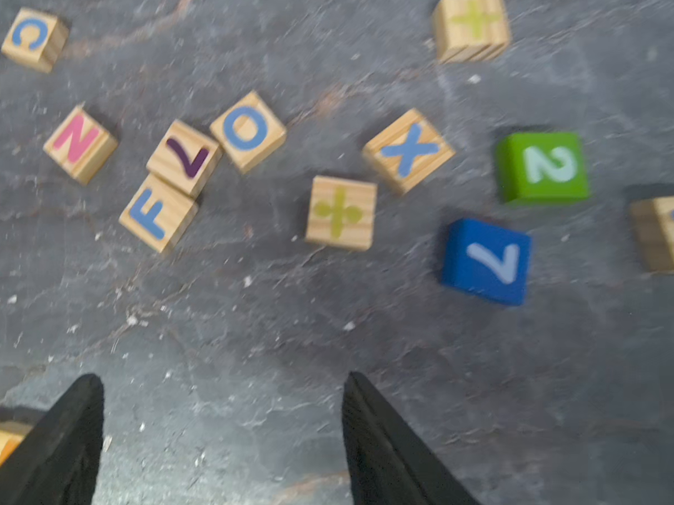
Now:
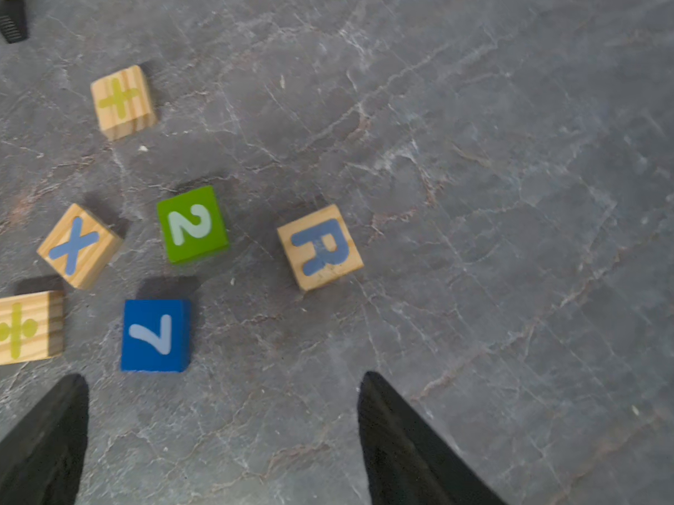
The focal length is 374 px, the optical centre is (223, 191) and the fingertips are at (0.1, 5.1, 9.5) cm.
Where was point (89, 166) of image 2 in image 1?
[410, 81]
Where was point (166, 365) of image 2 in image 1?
[504, 294]
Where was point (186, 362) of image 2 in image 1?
[515, 298]
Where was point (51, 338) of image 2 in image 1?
[371, 230]
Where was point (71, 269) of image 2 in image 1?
[404, 172]
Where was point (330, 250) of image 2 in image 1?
out of view
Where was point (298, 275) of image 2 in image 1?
out of view
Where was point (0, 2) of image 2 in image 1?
out of view
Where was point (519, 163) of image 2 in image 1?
out of view
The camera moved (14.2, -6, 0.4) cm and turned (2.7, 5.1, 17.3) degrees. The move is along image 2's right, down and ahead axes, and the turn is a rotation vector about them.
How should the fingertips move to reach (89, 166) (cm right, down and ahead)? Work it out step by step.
Same point in image 1: (410, 81)
Lens distortion: small
Corrected for the turn = (410, 81) rotated by (-2.7, -5.1, -17.3) degrees = (332, 60)
Parallax in x = 332 − 89 = 243 px
Pixels from centre = 332 − 223 = 109 px
Depth = (focal length × move right − pixels from centre × move ahead) / parallax = (374 × 14.2 − 109 × 0.4) / 243 = (5310.8 − 43.6) / 243 = 5267.2 / 243 = 21.7 cm
Right of the camera ≈ -7.8 cm
Down from the camera ≈ -1.3 cm
From the fingertips = (right, down, depth) − fingertips = (-7.8, -1.3, 21.7) − (0.1, 5.1, 9.5) = (-7.9, -6.4, 12.2) cm
Would closing now pinch that exact spot? no
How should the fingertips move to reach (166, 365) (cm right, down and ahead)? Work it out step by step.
Same point in image 1: (504, 294)
Lens distortion: small
Corrected for the turn = (504, 294) rotated by (-2.7, -5.1, -17.3) degrees = (476, 227)
Parallax in x = 476 − 166 = 310 px
Pixels from centre = 476 − 223 = 253 px
Depth = (focal length × move right − pixels from centre × move ahead) / parallax = (374 × 14.2 − 253 × 0.4) / 310 = (5310.8 − 101.2) / 310 = 5209.6 / 310 = 16.8 cm
Right of the camera ≈ -2.6 cm
Down from the camera ≈ 7.3 cm
From the fingertips = (right, down, depth) − fingertips = (-2.6, 7.3, 16.8) − (0.1, 5.1, 9.5) = (-2.7, 2.2, 7.3) cm
Would closing now pinch that exact spot? no
